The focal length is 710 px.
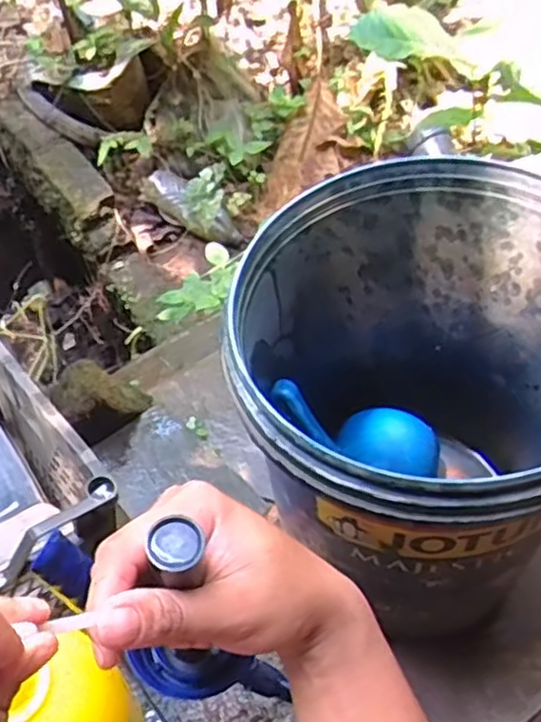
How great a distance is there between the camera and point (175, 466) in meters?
0.789

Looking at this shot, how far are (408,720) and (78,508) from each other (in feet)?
0.888

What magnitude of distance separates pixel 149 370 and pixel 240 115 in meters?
0.861

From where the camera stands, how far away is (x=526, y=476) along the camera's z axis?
16.12 inches

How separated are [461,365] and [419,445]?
0.299 feet

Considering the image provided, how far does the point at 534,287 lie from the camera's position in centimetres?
63.8

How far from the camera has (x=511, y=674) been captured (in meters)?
0.669

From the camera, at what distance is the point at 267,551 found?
306 mm

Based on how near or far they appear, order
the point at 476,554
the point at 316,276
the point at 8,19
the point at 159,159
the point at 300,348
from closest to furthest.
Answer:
the point at 476,554 < the point at 316,276 < the point at 300,348 < the point at 159,159 < the point at 8,19

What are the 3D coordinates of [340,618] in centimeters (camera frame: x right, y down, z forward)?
(3.3, 12.2, 32.3)

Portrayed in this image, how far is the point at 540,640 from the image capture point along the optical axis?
2.260ft

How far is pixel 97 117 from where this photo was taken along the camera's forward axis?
1643mm

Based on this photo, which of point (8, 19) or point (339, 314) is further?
point (8, 19)

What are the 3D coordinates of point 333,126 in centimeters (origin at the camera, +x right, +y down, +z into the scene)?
(13.4, -49.1, 162.1)

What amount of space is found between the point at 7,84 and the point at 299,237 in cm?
133.8

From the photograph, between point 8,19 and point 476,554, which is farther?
point 8,19

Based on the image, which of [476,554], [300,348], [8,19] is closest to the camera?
[476,554]

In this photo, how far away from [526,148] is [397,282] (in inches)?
40.44

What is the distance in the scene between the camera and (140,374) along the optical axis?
1039 millimetres

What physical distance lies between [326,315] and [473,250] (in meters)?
0.149

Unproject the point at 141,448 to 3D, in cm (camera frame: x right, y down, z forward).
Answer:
(-14.9, 10.3, 81.1)

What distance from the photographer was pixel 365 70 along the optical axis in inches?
70.27

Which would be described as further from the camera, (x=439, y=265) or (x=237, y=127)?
(x=237, y=127)
